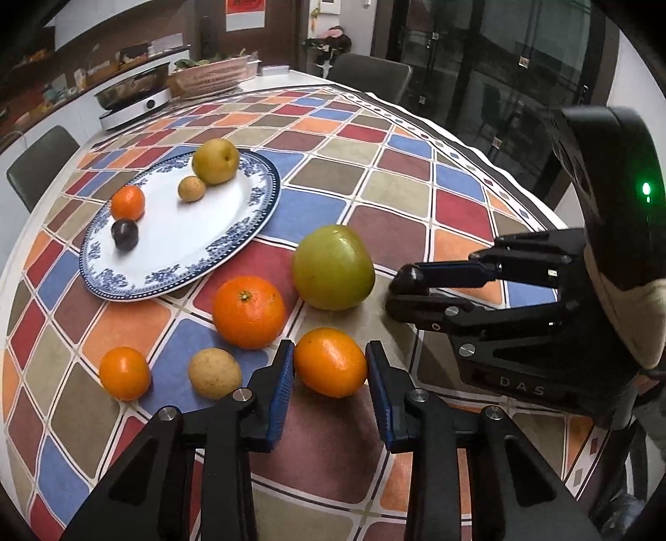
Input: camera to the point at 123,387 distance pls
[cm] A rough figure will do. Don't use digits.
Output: Ten centimetres
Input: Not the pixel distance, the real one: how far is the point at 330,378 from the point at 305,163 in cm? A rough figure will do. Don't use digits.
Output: Twenty-four centimetres
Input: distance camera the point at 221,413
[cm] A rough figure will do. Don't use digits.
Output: Seven centimetres
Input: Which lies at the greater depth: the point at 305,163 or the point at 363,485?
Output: The point at 305,163
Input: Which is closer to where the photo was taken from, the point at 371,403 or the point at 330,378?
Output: The point at 330,378
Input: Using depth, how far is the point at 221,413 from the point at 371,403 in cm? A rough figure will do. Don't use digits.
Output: Nine centimetres
